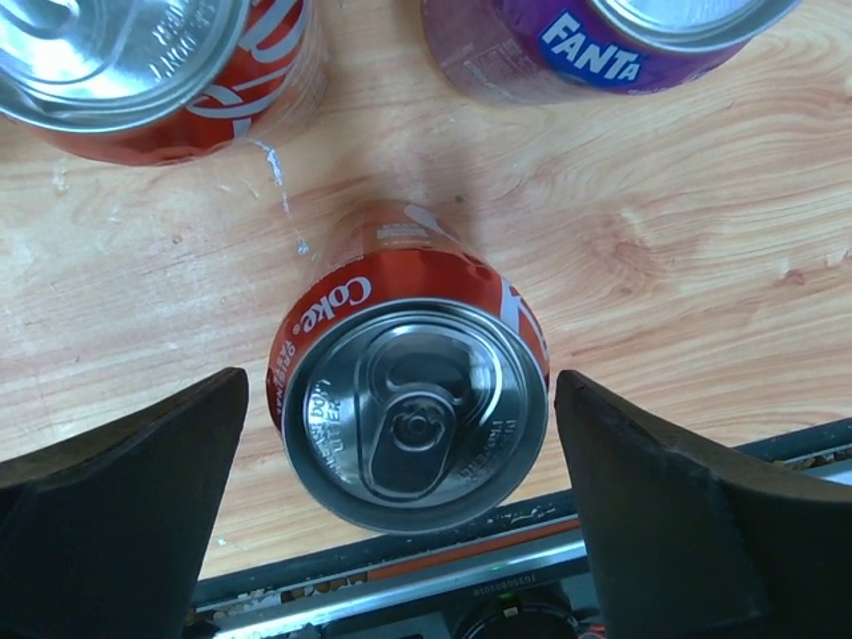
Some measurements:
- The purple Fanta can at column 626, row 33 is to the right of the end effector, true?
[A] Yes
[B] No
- A
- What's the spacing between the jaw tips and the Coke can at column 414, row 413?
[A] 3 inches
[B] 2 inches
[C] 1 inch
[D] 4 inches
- B
